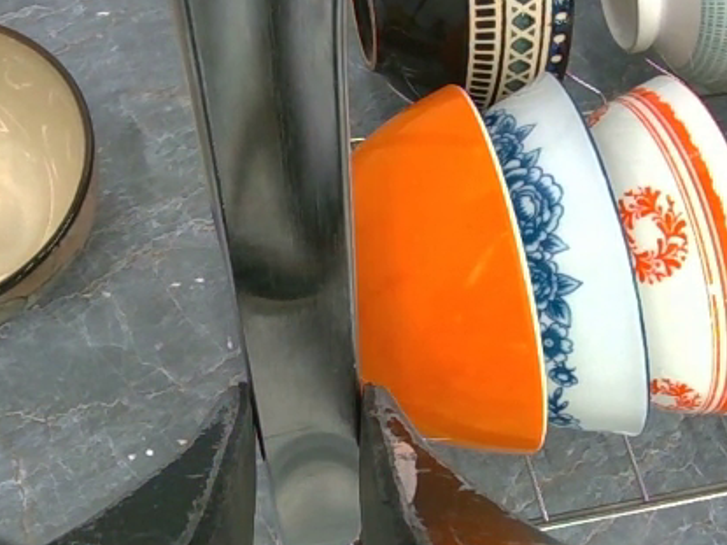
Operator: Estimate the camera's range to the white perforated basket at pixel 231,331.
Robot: No white perforated basket in view, so I can't say.
